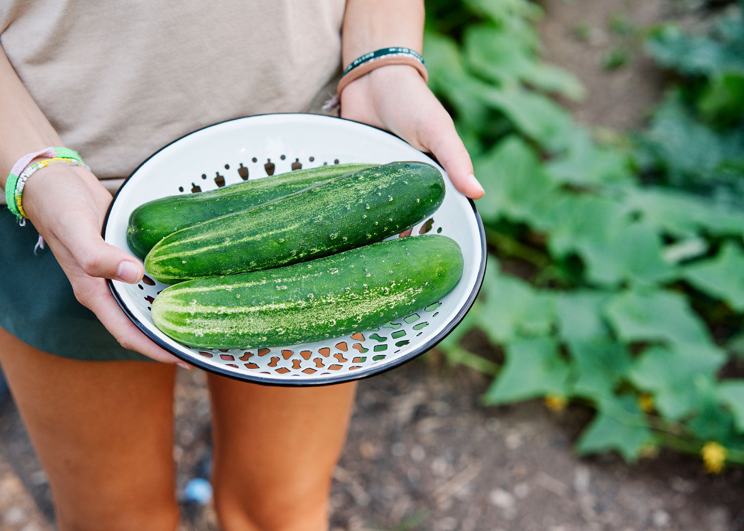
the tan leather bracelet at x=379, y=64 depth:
21 in
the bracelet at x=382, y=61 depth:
21 in
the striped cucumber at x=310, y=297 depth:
18 in
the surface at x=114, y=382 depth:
20 in
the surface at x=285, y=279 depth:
19 in
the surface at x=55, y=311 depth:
19 in
